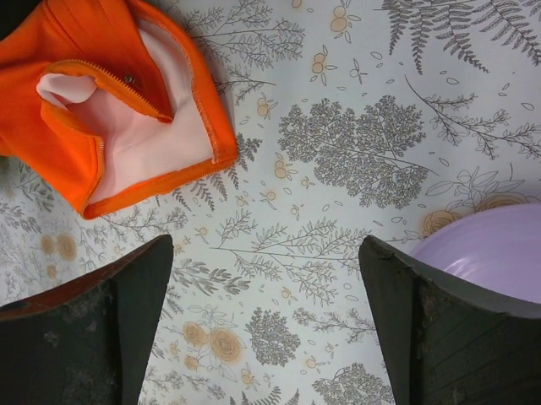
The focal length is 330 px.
Say the depth of the bare tablecloth near 266,329. Reply in plain English. The depth is 337 mm.
What's the distance to the surface at 286,325 from the camera position? Reply in plain English. Around 327 mm.
Depth-wise, which is further back, the surface at 235,193 or the surface at 370,218? Reply in plain English. That's the surface at 235,193.
Estimate, in the real 3D scene, the distance from the surface at 286,325 to the surface at 370,218. Reply in plain English. Around 136 mm.
